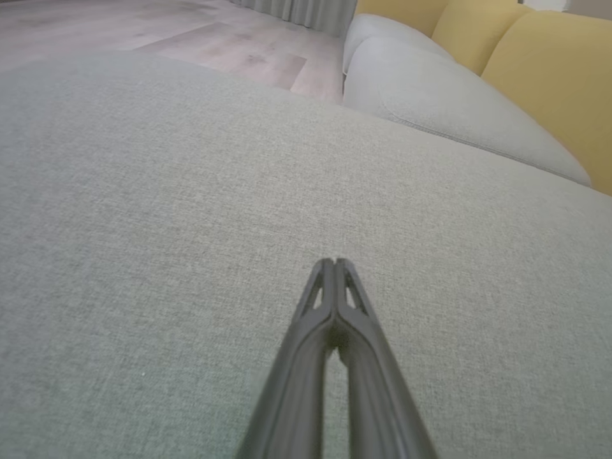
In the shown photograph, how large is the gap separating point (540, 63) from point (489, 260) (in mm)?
1233

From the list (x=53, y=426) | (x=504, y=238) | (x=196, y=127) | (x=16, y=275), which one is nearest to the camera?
(x=53, y=426)

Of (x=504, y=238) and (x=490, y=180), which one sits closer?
(x=504, y=238)

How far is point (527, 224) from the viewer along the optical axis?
27.8cm

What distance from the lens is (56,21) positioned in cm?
156.9

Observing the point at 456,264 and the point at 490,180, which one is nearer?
the point at 456,264

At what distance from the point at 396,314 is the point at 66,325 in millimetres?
166

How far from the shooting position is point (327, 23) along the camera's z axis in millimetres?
3277

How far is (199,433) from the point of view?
12.7 cm

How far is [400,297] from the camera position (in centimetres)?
18.8

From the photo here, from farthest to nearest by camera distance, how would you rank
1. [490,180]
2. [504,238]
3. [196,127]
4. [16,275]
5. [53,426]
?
[490,180], [196,127], [504,238], [16,275], [53,426]

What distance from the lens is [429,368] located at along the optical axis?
162 millimetres

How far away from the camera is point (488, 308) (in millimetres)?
195

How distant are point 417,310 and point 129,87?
336 mm

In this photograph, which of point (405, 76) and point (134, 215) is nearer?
point (134, 215)

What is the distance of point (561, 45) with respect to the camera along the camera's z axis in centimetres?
96.1

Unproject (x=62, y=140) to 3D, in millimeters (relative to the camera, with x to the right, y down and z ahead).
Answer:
(-171, -62, 230)

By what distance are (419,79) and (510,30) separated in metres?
0.933

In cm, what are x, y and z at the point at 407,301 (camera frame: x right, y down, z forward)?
(6.3, 4.5, 18.7)

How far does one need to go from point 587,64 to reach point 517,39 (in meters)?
0.505

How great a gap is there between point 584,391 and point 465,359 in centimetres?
8.4

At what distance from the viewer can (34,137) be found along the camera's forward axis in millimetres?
229

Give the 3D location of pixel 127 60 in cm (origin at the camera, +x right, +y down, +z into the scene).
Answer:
(-21.1, -20.0, 38.7)
